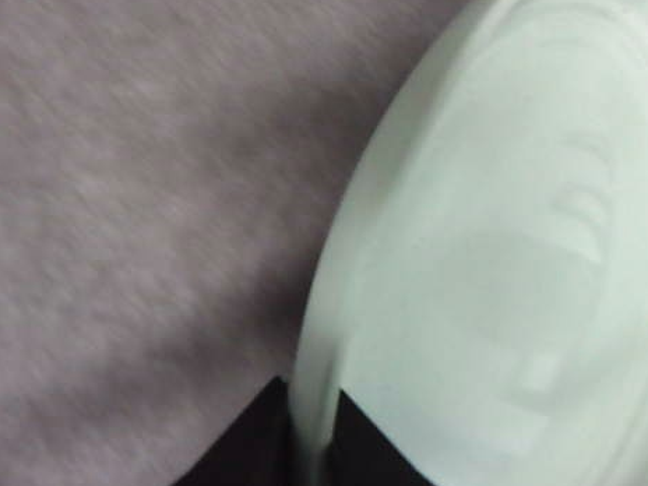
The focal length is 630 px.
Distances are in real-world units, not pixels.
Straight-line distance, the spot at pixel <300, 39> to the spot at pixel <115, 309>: 3 inches.
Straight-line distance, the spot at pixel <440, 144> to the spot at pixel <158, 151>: 3 inches.
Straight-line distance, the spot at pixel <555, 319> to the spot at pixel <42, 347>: 5 inches.
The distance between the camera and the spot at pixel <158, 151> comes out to 6 inches.
